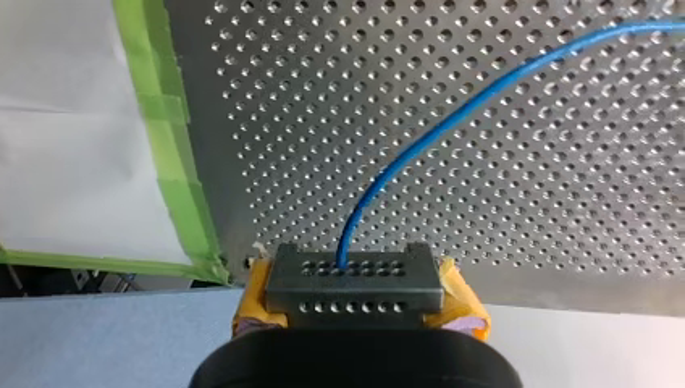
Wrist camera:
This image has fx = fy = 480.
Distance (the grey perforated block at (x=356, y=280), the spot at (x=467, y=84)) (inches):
11.6
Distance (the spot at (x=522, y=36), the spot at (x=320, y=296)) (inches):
11.5
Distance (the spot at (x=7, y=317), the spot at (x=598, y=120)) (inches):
25.8
